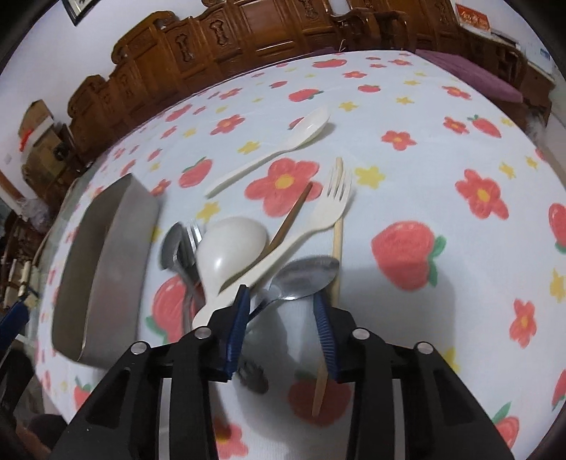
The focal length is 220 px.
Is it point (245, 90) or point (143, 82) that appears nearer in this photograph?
point (245, 90)

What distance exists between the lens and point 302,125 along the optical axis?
207 millimetres

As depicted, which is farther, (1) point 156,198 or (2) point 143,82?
(2) point 143,82

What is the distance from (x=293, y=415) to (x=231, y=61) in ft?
4.33

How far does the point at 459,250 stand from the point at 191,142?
35.9cm

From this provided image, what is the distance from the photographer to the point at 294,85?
1.022ft

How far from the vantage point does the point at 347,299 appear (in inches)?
4.83

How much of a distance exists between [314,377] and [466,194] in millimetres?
178

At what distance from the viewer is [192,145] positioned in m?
0.29

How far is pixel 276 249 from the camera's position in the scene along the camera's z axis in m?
0.15

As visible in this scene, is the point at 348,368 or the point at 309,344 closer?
the point at 348,368

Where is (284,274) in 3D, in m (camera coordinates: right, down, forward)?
(0.001, 0.022, 0.132)

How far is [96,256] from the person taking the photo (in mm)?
218

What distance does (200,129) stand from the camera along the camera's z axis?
0.32 m

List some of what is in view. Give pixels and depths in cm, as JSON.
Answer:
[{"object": "pale chopstick", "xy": [336, 255], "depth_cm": 13.9}, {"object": "brown chopstick", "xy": [291, 218], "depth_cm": 16.3}, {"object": "fork", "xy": [318, 219], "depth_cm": 15.6}, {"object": "small metal spoon", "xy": [304, 276], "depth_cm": 12.7}]

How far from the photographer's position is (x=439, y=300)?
102mm

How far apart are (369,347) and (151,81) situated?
5.050 feet

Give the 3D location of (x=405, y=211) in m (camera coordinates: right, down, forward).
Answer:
(0.090, -0.020, 0.139)
